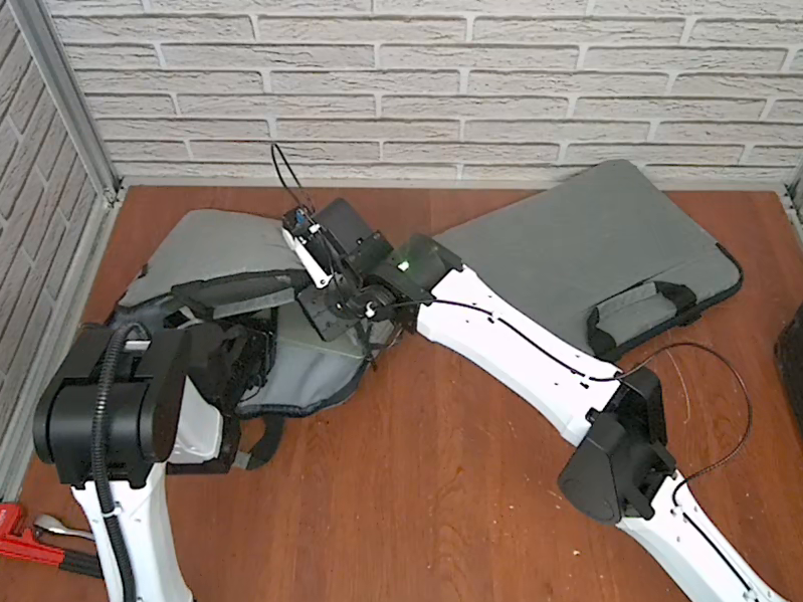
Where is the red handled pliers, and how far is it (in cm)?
(3, 530), 85.1 cm
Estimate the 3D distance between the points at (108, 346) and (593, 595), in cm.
59.5
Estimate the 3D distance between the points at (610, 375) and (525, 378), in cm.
7.1
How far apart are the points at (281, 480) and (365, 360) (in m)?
0.182
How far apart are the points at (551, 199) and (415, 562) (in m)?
0.605
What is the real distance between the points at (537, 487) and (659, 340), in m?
0.292
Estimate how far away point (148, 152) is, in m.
1.228
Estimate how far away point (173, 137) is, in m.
1.204
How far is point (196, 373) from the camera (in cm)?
78.9
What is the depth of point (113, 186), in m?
1.249
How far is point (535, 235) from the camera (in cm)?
113.2
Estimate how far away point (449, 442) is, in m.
0.944
